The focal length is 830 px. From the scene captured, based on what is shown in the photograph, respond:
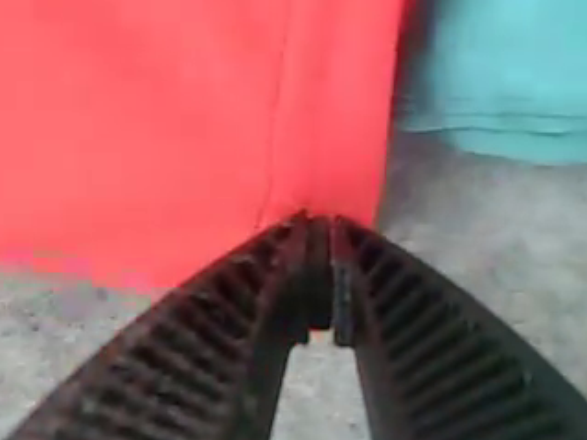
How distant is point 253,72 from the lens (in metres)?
0.158

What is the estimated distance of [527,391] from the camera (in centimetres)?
9.6

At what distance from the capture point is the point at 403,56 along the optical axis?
145 mm

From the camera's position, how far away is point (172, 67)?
0.161 meters

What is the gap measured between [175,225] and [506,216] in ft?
0.233

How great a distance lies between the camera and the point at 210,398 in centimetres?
9.8

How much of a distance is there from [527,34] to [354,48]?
30 millimetres

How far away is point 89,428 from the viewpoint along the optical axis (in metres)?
0.094

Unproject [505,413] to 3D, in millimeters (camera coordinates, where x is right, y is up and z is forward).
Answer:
(23, -21, 93)

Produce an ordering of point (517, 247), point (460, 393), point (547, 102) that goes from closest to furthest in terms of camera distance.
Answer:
point (460, 393) → point (547, 102) → point (517, 247)

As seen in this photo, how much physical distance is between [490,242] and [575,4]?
6.5 cm

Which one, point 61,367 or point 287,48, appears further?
point 61,367

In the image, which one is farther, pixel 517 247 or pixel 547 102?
pixel 517 247

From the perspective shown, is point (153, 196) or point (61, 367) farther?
point (61, 367)

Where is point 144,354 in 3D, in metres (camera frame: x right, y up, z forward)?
(-0.018, -0.016, 0.105)

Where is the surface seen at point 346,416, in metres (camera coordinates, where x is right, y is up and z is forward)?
(0.013, -0.046, 0.205)

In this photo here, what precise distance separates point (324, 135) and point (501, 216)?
0.053m

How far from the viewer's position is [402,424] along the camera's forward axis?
95 mm

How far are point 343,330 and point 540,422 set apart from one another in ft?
0.124

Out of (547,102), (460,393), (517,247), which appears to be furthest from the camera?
(517,247)

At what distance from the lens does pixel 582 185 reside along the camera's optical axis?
0.582 ft

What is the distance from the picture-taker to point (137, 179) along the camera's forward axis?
168mm

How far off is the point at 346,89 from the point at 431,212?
0.154 feet
